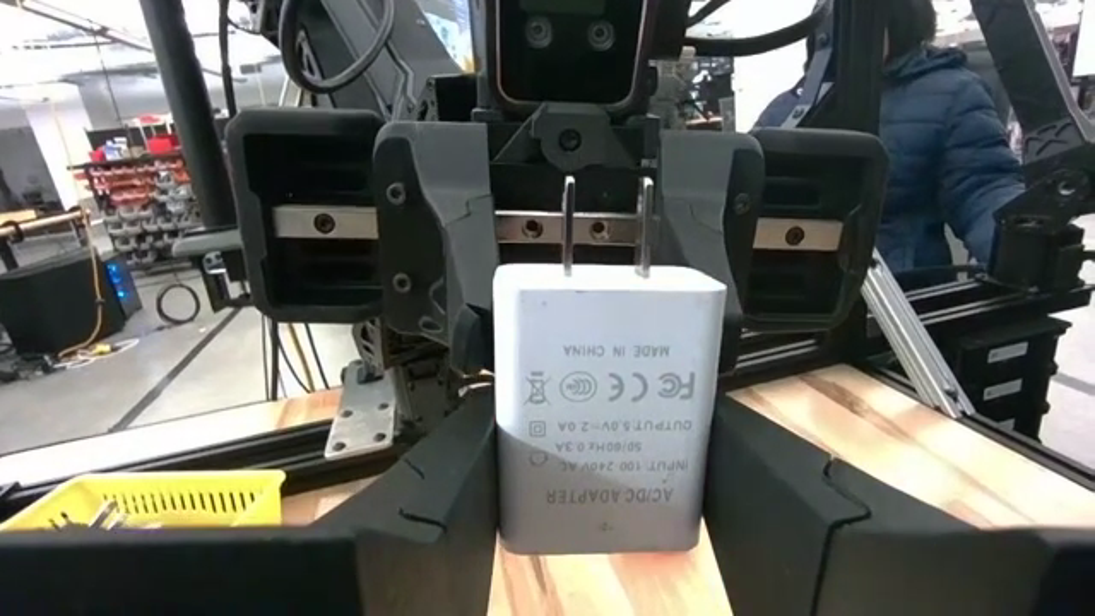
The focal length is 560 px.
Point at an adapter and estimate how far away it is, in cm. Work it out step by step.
Location: (597, 402)
Edge pixels: (495, 407), (714, 407)
Size in the image = 714 - 495 = 219 px
Actual size ≈ 3.6 cm
Depth = focal length · actual size / size in the image = 560 · 3.6 / 219 = 9.2 cm
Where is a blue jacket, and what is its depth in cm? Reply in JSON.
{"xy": [945, 139], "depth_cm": 104.2}
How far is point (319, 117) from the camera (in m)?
0.148
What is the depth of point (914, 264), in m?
1.085
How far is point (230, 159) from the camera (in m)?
0.147
